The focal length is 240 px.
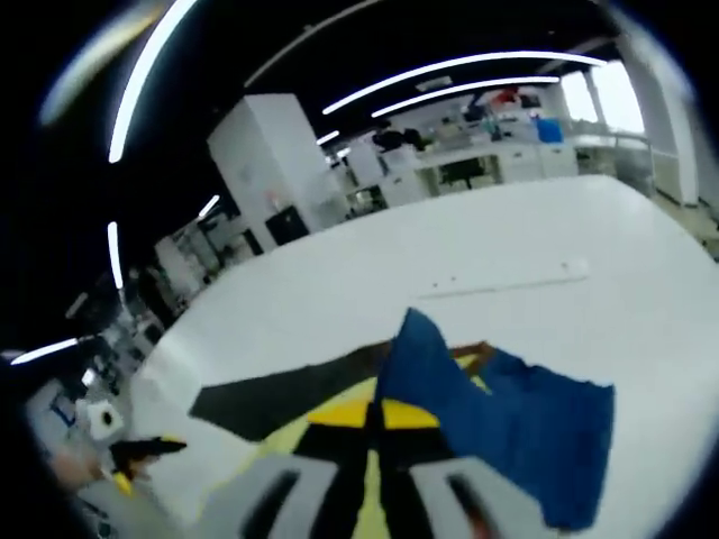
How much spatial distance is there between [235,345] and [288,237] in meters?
2.177

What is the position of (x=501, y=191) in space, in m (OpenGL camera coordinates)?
(0.447, 0.339, -0.662)

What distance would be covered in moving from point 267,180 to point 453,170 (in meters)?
2.357

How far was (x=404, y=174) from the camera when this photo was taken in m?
1.999

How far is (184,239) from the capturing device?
4172 millimetres

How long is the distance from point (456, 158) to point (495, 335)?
2233 millimetres

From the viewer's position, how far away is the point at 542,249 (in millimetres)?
342

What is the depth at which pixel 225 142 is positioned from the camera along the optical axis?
7.051 feet

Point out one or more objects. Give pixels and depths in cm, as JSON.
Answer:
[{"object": "table", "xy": [506, 225], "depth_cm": 46.4}, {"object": "grey sleeve", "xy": [281, 399], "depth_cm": 30.9}, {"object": "blue sleeve", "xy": [494, 416], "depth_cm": 17.1}, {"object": "thin pale strip", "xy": [506, 279], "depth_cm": 32.9}]

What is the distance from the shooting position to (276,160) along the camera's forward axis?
2.200 meters

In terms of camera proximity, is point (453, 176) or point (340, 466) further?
point (453, 176)

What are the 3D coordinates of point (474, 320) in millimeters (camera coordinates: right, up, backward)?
(141, -40, -295)

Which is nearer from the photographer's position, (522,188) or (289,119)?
(522,188)

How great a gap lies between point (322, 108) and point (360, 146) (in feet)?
10.314

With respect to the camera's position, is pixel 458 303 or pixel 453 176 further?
pixel 453 176

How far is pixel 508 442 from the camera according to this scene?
0.482ft

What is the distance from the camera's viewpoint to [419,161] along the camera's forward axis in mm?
2160

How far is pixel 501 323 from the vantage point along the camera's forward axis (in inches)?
10.57
